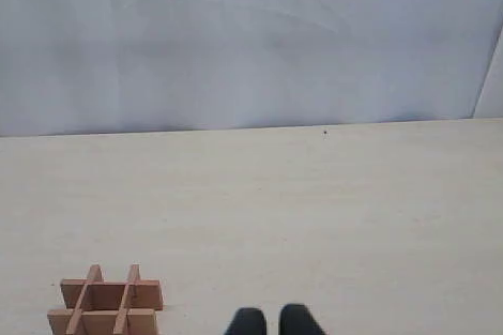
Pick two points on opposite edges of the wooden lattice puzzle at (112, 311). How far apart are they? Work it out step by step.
Physical span ≈ 7.5 cm
Opposite edges: (48, 311), (154, 311)
Span in pixels = 154 − 48 = 106 px
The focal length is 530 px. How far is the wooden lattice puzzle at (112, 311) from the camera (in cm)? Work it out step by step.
Depth = focal length × physical span / span in pixels = 530 × 7.5 / 106 = 37.5 cm
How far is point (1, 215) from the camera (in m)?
0.530
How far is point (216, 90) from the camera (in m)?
0.672
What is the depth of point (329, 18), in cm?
62.2
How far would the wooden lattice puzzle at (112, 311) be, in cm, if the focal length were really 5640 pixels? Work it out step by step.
Depth = focal length × physical span / span in pixels = 5640 × 7.5 / 106 = 399.1 cm
